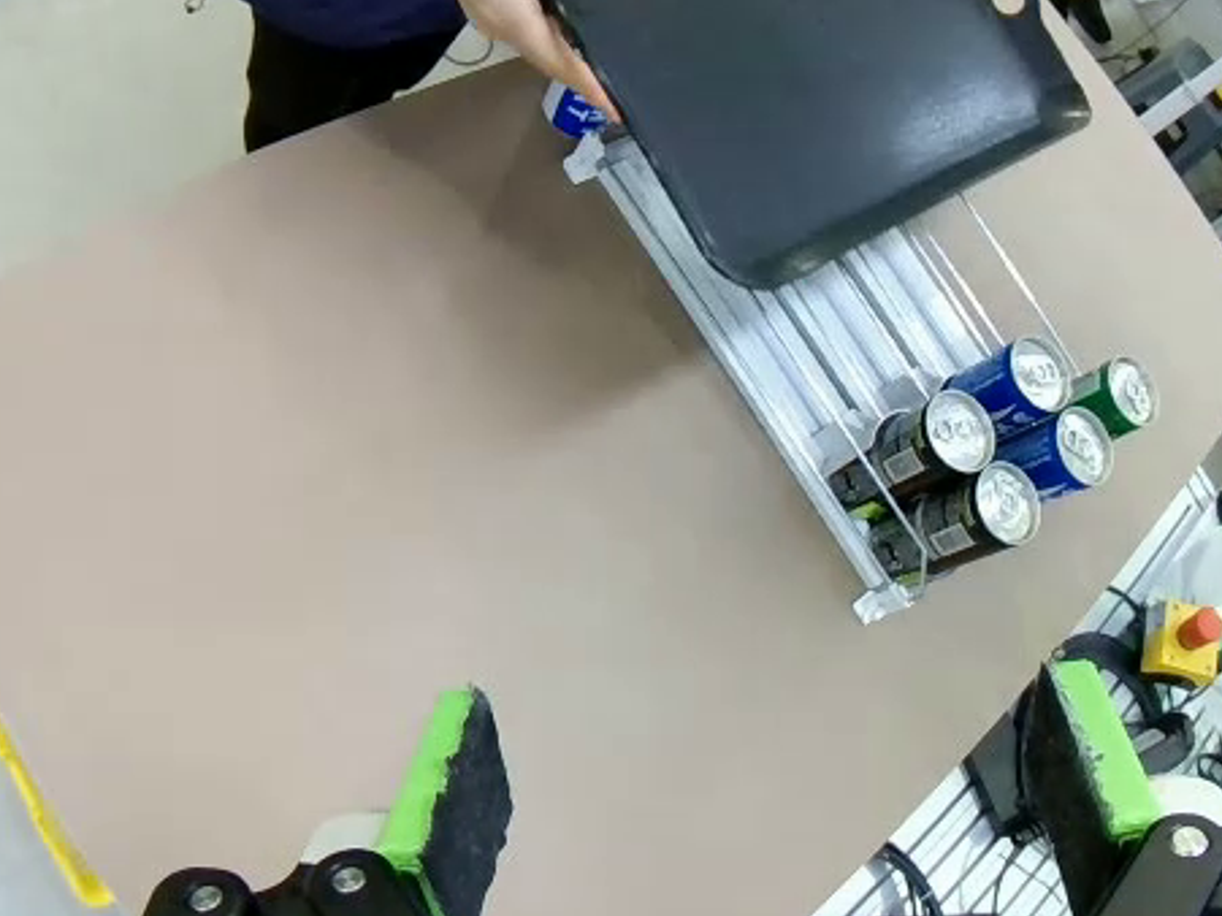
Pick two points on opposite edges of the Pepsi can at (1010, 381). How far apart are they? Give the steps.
Real size ~ 4.8 cm
Edges: (995, 355), (1032, 421)
Size in pixels = sqrt((1032 - 995)**2 + (421 - 355)**2) = 76 px
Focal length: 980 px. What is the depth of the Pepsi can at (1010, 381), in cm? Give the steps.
Distance from the camera = focal length * real size / size in pixels = 980 * 4.8 / 76 = 61.9 cm
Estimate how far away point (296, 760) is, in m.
0.472
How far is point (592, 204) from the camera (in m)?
0.662
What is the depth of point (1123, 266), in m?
0.910
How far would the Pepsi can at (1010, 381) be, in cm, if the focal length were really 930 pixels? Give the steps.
Distance from the camera = focal length * real size / size in pixels = 930 * 4.8 / 76 = 58.7 cm
